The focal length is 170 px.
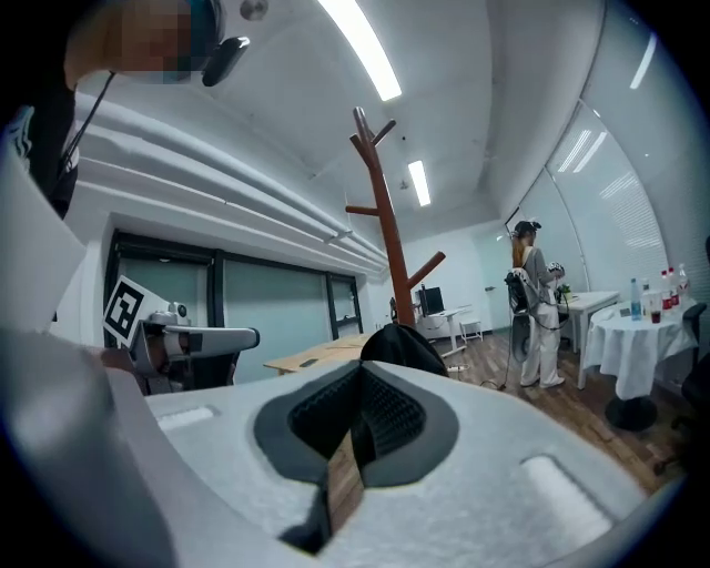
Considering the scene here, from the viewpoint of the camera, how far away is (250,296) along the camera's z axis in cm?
167.0

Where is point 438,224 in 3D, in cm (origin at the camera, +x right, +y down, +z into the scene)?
(210.7, -145.2, 401.2)

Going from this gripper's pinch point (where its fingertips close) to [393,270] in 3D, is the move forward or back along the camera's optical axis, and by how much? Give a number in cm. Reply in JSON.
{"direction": "forward", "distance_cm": 23.2}

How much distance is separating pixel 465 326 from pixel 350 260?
10.062 ft

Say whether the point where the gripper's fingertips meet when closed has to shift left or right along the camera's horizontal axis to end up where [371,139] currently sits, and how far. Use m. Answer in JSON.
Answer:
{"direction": "right", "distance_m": 0.044}

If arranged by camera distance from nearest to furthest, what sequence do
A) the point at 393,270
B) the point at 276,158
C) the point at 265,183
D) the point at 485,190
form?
the point at 393,270 → the point at 265,183 → the point at 276,158 → the point at 485,190

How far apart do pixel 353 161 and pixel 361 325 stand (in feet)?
10.580

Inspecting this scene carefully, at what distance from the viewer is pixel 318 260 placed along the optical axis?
2353mm

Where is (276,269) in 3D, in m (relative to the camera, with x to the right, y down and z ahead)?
(-1.064, -0.146, 2.064)

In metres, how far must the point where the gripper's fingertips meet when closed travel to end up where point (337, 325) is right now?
3.007

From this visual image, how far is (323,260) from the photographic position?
2437mm

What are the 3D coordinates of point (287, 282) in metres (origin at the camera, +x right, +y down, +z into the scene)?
(-0.966, 0.030, 2.203)

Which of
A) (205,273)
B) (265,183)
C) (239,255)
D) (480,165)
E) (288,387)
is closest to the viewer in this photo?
(288,387)

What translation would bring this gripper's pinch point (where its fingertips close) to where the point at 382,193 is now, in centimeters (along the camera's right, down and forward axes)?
(6.3, -25.4, 25.4)

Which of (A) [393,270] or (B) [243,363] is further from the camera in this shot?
(B) [243,363]

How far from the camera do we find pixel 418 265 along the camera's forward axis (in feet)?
13.732

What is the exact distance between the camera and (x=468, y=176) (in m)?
3.070

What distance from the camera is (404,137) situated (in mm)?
2121

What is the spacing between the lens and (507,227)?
10.353 feet

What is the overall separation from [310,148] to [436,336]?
4.524m

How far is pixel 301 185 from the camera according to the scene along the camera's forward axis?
2.246m

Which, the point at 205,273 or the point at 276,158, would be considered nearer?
the point at 205,273

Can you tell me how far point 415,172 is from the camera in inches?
86.33

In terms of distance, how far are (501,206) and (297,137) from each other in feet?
14.337

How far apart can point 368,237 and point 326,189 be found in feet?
5.466

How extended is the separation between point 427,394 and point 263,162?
255.1cm

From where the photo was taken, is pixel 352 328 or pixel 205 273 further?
pixel 352 328
